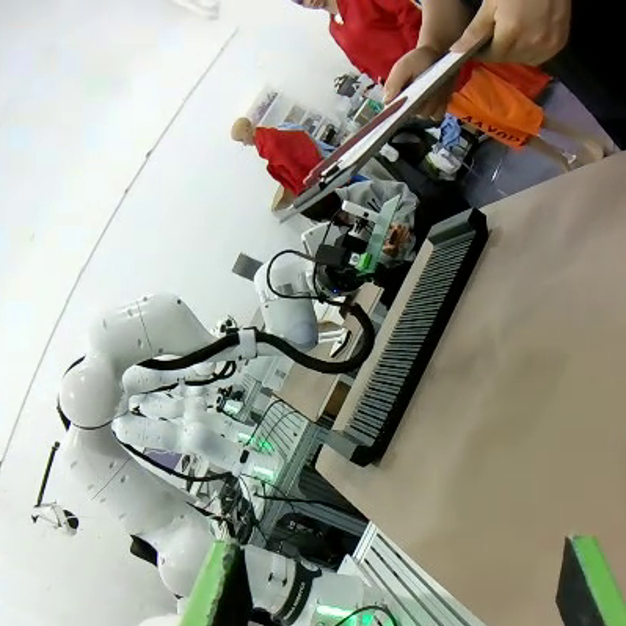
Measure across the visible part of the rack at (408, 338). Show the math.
True size ≈ 47.9 cm
Edges: (349, 459), (470, 210)
Size in the image = √((470 − 349)² + (459 − 210)²) = 277 px
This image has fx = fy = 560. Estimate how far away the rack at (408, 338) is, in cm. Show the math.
Distance from the camera = focal length × true size ÷ size in the image = 560 × 47.9 ÷ 277 = 96.8 cm
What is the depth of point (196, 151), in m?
4.84
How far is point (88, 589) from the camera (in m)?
3.99
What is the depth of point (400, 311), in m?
1.18
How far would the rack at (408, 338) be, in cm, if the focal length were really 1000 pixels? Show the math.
Distance from the camera = focal length × true size ÷ size in the image = 1000 × 47.9 ÷ 277 = 172.9 cm
